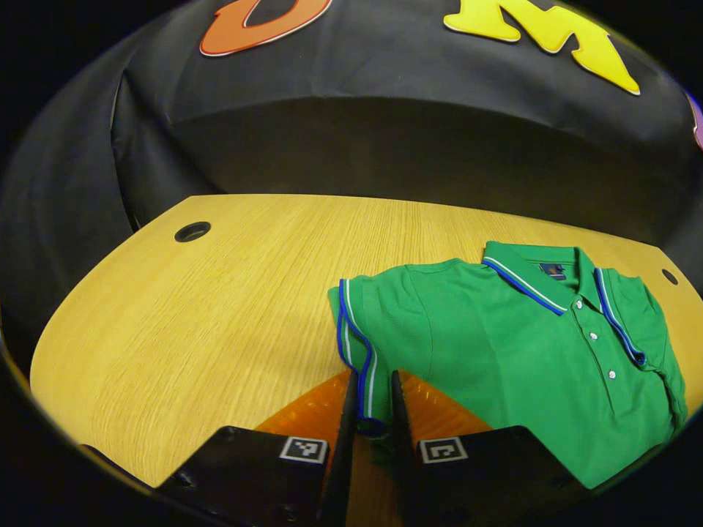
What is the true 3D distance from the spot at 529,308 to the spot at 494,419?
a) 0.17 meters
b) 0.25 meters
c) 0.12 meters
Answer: c)
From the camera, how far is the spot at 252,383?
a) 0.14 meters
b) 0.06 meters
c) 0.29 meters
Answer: a)
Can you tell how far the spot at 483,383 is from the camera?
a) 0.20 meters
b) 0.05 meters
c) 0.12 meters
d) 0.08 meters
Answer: c)
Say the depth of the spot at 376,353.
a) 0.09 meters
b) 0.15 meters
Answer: b)
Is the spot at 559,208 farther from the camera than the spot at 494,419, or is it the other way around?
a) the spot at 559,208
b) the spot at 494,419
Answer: a)
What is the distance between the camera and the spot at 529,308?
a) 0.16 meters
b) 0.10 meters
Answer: a)
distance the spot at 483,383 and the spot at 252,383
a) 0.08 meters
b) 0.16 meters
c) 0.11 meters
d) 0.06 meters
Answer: b)
